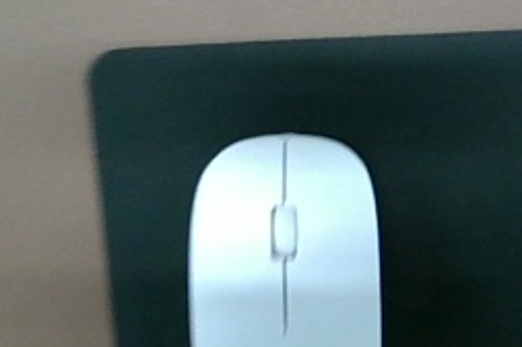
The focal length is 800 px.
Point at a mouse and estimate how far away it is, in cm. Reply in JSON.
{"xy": [283, 211], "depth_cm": 24.3}
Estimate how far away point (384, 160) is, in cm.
26.1
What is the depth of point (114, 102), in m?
0.26
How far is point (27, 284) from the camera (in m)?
0.27
